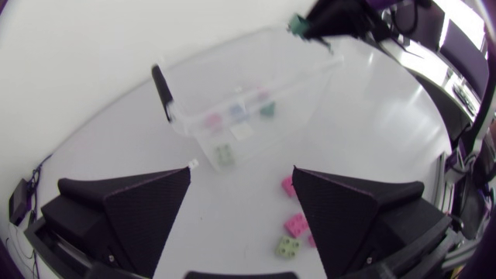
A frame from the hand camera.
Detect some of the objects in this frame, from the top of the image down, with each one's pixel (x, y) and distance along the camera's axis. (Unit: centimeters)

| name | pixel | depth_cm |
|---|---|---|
| pink toy block | [263, 94] | 19.0 |
| pink toy block | [215, 119] | 17.3 |
| pink toy block | [287, 183] | 27.9 |
| pink toy block | [297, 225] | 23.2 |

